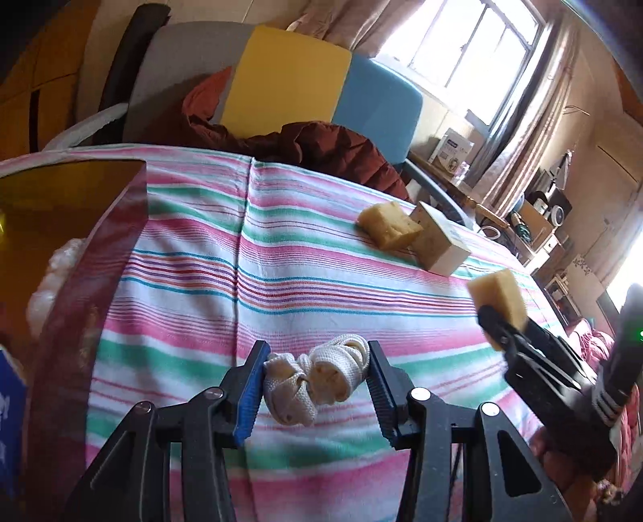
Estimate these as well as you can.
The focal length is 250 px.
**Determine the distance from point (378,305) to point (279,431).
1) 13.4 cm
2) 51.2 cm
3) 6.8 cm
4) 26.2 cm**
1)

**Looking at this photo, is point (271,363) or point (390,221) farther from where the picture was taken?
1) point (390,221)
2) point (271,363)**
1)

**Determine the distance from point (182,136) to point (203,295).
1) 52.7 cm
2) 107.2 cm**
1)

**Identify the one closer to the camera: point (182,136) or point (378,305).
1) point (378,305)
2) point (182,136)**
1)

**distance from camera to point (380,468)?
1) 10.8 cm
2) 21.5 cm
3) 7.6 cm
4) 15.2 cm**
1)

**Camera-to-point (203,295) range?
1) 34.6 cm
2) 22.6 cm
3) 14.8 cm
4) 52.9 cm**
3)

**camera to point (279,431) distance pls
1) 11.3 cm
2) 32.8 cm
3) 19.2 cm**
1)

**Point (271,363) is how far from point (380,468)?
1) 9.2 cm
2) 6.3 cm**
1)

